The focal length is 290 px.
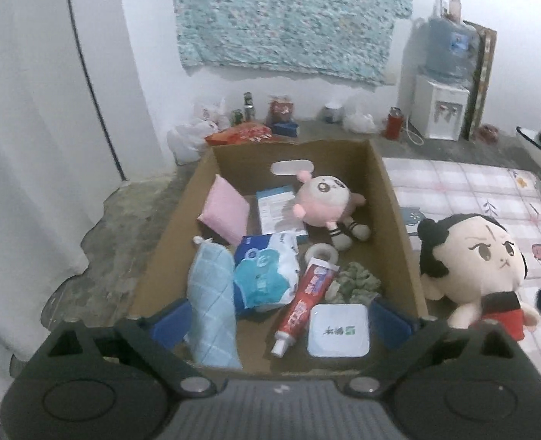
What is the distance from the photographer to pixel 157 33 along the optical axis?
45.82 inches

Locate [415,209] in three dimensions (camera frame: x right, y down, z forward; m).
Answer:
(0.259, -0.022, 0.469)

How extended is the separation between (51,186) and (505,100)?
2.647m

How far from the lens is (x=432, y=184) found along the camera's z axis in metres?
0.510

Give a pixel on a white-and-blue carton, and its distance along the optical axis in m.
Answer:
(274,210), 0.475 m

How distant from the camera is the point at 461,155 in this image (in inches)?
54.37

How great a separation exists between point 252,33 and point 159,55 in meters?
0.545

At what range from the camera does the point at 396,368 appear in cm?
6.2

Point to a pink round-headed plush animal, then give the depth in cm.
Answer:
(328, 203), 41.1 cm

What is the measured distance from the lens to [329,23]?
1.332 meters

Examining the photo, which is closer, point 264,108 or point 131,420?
point 131,420

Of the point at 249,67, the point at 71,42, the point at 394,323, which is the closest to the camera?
the point at 394,323

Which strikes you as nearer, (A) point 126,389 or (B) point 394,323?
(A) point 126,389

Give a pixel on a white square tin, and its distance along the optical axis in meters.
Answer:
(337,331), 0.268 meters

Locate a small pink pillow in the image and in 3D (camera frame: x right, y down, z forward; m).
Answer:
(226, 210), at (-0.068, -0.014, 0.444)

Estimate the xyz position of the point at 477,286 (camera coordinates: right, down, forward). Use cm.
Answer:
(22.7, 7.0, 24.9)

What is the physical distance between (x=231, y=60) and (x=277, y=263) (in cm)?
154.3

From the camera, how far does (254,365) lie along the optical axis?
0.306 meters

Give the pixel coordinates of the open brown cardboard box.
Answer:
(393, 203)

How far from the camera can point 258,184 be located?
0.530 metres

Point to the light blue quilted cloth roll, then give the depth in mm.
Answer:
[213,299], 320 mm

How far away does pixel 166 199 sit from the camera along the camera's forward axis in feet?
4.234

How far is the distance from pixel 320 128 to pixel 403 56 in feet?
2.365
